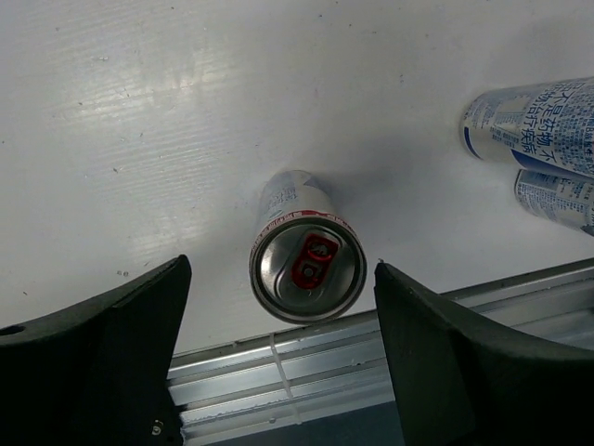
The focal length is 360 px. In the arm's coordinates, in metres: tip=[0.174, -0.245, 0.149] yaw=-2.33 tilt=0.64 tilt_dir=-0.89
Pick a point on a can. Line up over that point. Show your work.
Can: pixel (308, 264)
Going straight down, the gripper lands at: (280, 262)
Offset right in the image ≈ 0.012 m
Offset up in the image ≈ -0.001 m
Image right, in the arm's axes = (cos(yaw), sin(yaw)) = (cos(-2.33), sin(-2.33)) = (-0.688, -0.725)
Image up, in the arm's axes = (-sin(yaw), cos(yaw)) = (0.725, -0.688)
Move = offset right × image right + offset up × image up = 0.012 × (-0.688, -0.725) + (-0.001) × (0.725, -0.688) = (-0.009, -0.008) m
New position = tip + move = (0.174, -0.245) + (-0.009, -0.008) = (0.165, -0.253) m
Length of the move = √((-0.009)² + (-0.008)²) = 0.012 m
Lined up before the move (within 0.02 m)? 0.012 < 0.02, so yes
